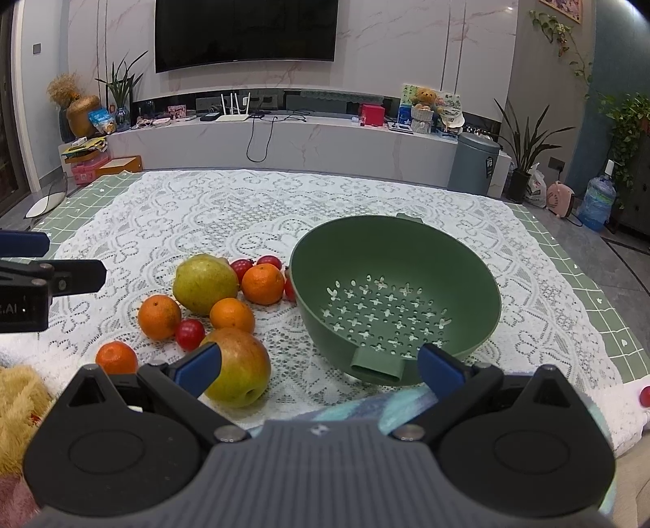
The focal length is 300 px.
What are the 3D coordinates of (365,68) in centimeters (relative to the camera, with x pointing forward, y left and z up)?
(157.8, -28.3, 128.5)

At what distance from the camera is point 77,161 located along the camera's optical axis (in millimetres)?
1587

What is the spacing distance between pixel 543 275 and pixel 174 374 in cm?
52.7

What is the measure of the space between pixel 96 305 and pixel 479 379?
0.403m

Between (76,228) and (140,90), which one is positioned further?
(140,90)

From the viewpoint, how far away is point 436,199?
59.9cm

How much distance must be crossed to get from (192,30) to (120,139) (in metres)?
0.916

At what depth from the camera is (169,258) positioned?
390 millimetres

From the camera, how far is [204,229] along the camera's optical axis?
1.479 ft

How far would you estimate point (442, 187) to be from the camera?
5.764 feet

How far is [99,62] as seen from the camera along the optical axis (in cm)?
145.9

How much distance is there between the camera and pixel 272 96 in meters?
1.741

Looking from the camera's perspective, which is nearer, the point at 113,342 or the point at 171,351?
the point at 113,342

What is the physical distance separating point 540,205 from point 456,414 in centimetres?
236.1

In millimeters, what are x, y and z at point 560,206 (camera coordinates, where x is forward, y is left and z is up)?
(1658, -1741, 481)

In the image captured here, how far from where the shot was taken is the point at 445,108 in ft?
5.343

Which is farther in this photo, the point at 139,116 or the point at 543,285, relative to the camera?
the point at 139,116

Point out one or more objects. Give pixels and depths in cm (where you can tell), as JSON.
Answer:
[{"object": "green colander bowl", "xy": [467, 260], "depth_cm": 29.7}, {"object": "blue striped cloth", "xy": [365, 405]}, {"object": "red-green apple", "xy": [239, 367], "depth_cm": 21.0}, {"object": "white lace cloth", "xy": [195, 219]}, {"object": "yellow-green pear", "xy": [204, 282], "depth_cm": 28.3}]
